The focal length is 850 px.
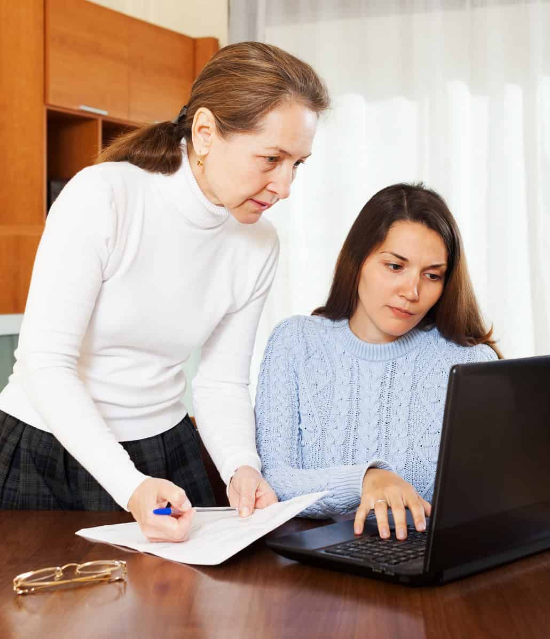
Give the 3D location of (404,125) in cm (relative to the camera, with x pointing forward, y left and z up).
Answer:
(421, -64, 96)

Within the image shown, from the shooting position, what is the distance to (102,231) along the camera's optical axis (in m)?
1.26

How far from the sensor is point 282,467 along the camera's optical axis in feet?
4.73

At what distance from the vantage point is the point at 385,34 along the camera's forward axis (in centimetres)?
422

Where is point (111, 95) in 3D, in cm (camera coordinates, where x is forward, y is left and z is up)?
(376, 72, 99)

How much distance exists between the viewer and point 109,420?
4.76 feet

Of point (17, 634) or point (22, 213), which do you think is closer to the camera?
point (17, 634)

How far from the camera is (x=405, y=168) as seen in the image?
4234 millimetres

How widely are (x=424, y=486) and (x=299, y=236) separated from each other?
9.64ft

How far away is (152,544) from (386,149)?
11.4 feet

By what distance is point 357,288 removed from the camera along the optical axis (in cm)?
169

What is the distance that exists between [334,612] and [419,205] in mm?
997

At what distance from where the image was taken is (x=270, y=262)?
5.20 feet

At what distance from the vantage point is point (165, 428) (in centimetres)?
156

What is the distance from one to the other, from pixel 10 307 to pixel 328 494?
2295 millimetres

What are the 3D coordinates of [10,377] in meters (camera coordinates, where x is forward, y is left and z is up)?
(1.51, 0.47, -0.10)

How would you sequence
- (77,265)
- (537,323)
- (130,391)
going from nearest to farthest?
1. (77,265)
2. (130,391)
3. (537,323)

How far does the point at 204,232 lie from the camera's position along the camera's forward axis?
145cm

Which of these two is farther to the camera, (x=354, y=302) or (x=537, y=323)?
(x=537, y=323)

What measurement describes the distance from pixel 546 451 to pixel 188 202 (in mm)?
716

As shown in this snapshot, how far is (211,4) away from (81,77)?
1207mm

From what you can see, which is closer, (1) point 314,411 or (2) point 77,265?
(2) point 77,265

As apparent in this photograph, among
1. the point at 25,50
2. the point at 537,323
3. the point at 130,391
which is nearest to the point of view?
the point at 130,391
